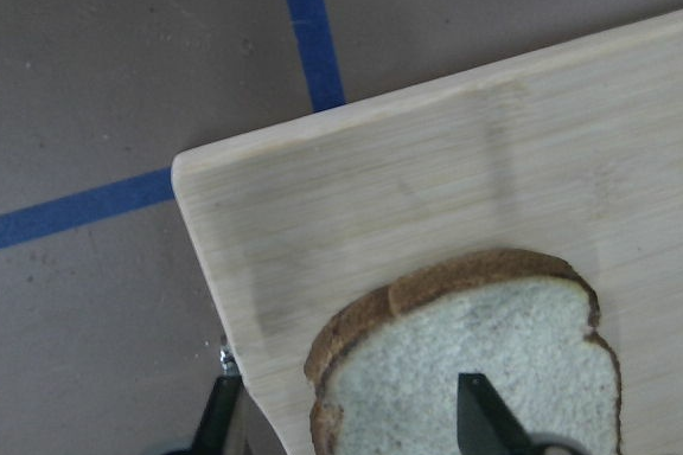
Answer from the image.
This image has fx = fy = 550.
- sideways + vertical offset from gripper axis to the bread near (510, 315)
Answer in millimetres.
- right: 49 millimeters, then up: 23 millimeters
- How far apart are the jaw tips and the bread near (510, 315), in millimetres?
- 55 millimeters
